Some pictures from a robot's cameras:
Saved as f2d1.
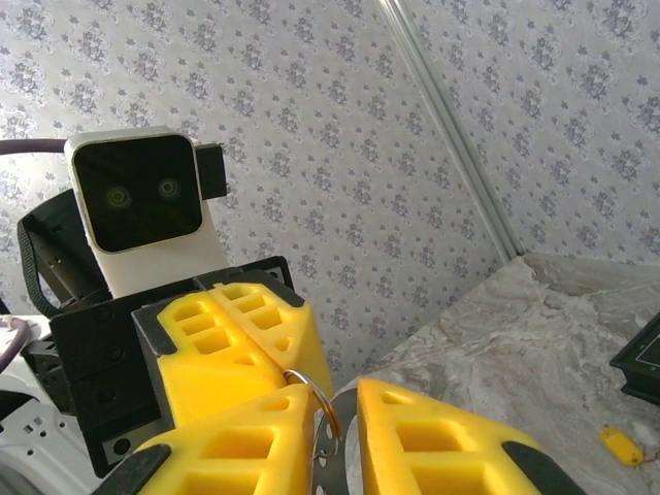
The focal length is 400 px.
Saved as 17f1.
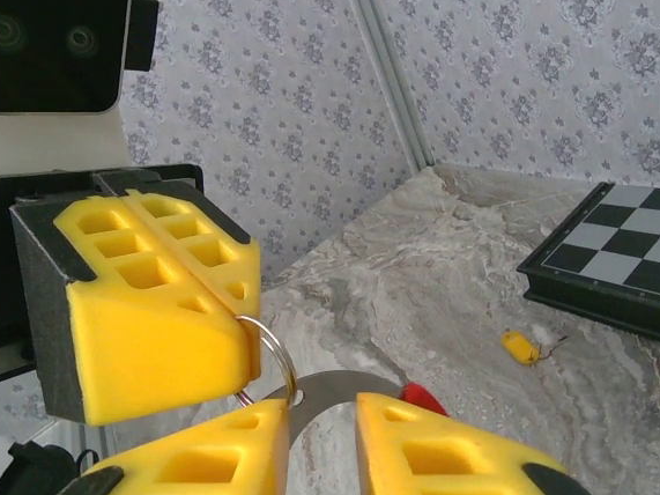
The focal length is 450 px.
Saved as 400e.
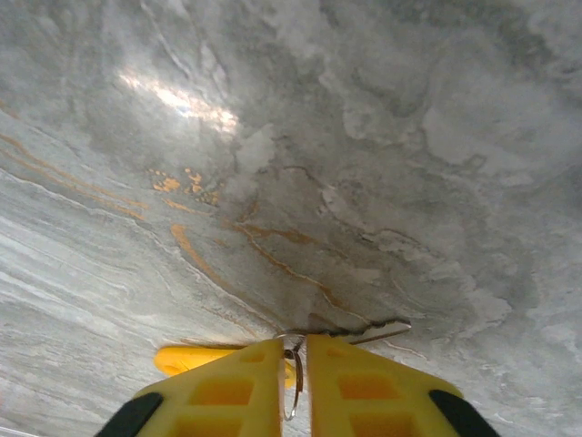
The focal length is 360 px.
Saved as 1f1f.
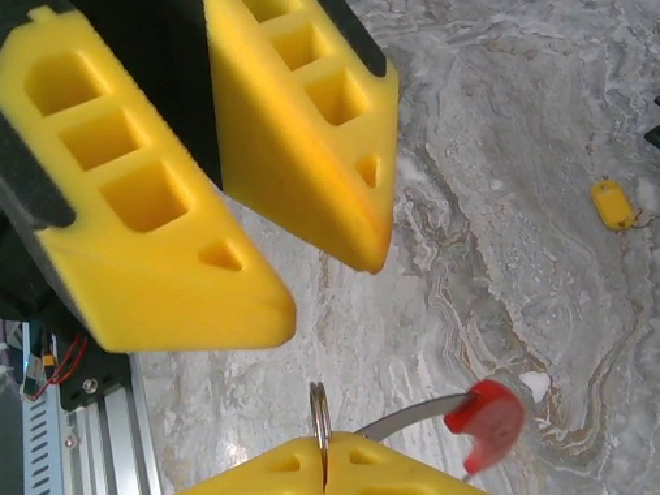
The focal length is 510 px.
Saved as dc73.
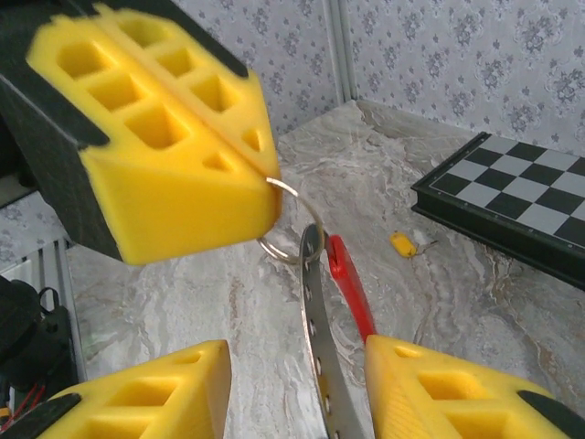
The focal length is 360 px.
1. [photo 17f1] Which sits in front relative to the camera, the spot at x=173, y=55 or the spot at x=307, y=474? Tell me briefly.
Looks like the spot at x=307, y=474.
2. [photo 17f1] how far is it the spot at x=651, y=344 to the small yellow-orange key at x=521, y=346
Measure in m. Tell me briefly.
Straight line: 0.109 meters.
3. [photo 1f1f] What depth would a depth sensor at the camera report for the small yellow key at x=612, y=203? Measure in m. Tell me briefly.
I'd say 0.405 meters.
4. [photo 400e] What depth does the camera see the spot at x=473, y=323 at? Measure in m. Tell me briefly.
It's about 0.082 meters away.
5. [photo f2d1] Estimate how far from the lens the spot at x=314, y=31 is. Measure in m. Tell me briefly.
Close to 0.768 meters.
